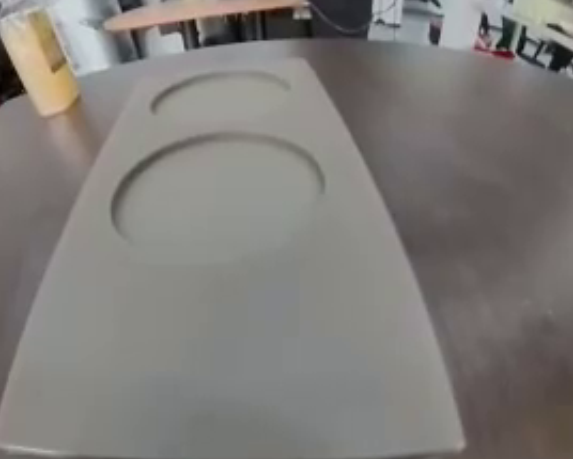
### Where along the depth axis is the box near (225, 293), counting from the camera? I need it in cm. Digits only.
9.0

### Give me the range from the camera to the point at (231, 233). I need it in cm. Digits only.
10.6

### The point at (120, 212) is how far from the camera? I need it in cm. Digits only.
11.2

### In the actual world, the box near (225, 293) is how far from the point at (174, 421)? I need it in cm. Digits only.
3.9

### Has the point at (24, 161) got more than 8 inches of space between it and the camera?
yes

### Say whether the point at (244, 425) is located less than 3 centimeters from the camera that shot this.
no

